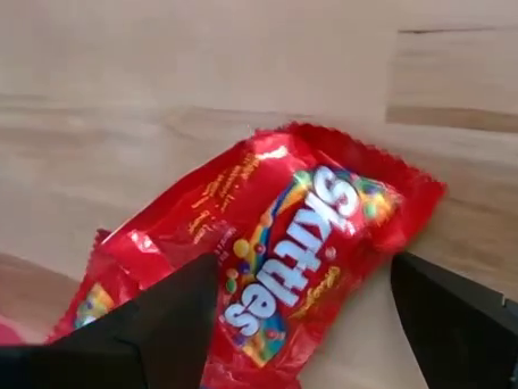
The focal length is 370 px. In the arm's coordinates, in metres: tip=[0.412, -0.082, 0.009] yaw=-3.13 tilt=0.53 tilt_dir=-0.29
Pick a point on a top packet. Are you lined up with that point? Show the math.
Top packet: pixel (284, 256)
Where the gripper would land: (311, 267)
Error right in the picture ≈ -0.004 m
Error up in the picture ≈ 0.006 m
Picture right, in the arm's axes = (cos(yaw), sin(yaw)) = (cos(-3.13), sin(-3.13)) = (-1.000, -0.012)
Picture up, in the arm's axes = (-sin(yaw), cos(yaw)) = (0.012, -1.000)
Move = error right × picture right + error up × picture up = -0.004 × (-1.000, -0.012) + 0.006 × (0.012, -1.000) = (0.004, -0.006) m
New position = tip + move = (0.412, -0.082) + (0.004, -0.006) = (0.416, -0.088) m
Distance to move = √(0.004² + (-0.006)²) = 0.007 m
Lined up (within 0.02 m)? 0.007 < 0.02, so yes
